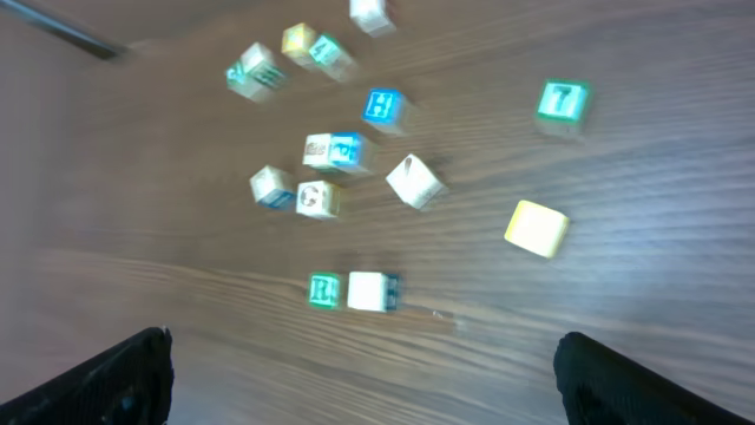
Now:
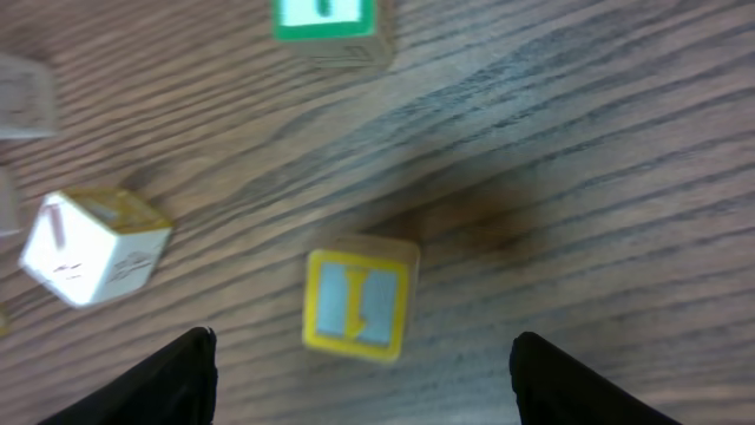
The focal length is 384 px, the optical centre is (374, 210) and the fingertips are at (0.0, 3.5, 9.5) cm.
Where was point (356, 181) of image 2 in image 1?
[544, 186]
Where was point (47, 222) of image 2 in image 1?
[403, 164]
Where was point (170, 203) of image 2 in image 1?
[446, 175]
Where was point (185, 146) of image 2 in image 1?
[463, 152]
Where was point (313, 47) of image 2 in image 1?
[546, 123]
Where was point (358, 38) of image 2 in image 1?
[569, 124]
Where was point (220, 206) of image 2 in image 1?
[472, 182]
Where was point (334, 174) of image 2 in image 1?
[534, 180]
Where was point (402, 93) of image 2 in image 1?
[582, 152]
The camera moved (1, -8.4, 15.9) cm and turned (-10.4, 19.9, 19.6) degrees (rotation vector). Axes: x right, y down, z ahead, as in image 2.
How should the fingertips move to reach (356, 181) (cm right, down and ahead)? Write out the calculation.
In image 1: (544, 186)
Lens distortion: small
With the camera's turn undone = (544, 186) rotated by (10.4, -19.9, -19.6) degrees = (378, 88)
Shift in y = 88 - 181 = -93 px
Pixels from centre = 88 - 210 = -122 px
Depth = (focal length · move down - pixels from centre · move ahead) / shift = (384 · (-8.4) - (-122) · 15.9) / (-93) = (-3225.6 - (-1939.8)) / (-93) = -1285.8 / (-93) = 13.8 cm
Right of the camera = (x - centre x) · depth / focal length = (356 - 374) · 13.8 / 384 = -0.6 cm
Down from the camera = (y - centre y) · depth / focal length = (181 - 210) · 13.8 / 384 = -1.0 cm
Offset = (right, down, depth) - fingertips = (-0.6, -1.0, 13.8) - (0.0, 3.5, 9.5) = (-0.6, -4.5, 4.3) cm
Would the fingertips close on that exact spot? no
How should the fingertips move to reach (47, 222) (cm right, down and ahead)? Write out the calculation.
In image 1: (403, 164)
Lens distortion: small
With the camera's turn undone = (403, 164) rotated by (10.4, -19.9, -19.6) degrees = (236, 104)
Shift in x = 236 - 47 = 189 px
Pixels from centre = 236 - 374 = -138 px
Depth = (focal length · move right - pixels from centre · move ahead) / shift = (384 · 1 - (-138) · 15.9) / 189 = (384 - (-2194.2)) / 189 = 2578.2 / 189 = 13.6 cm
Right of the camera = (x - centre x) · depth / focal length = (47 - 374) · 13.6 / 384 = -11.6 cm
Down from the camera = (y - centre y) · depth / focal length = (222 - 210) · 13.6 / 384 = 0.4 cm
Offset = (right, down, depth) - fingertips = (-11.6, 0.4, 13.6) - (0.0, 3.5, 9.5) = (-11.6, -3.1, 4.1) cm
Would the fingertips close on that exact spot? no
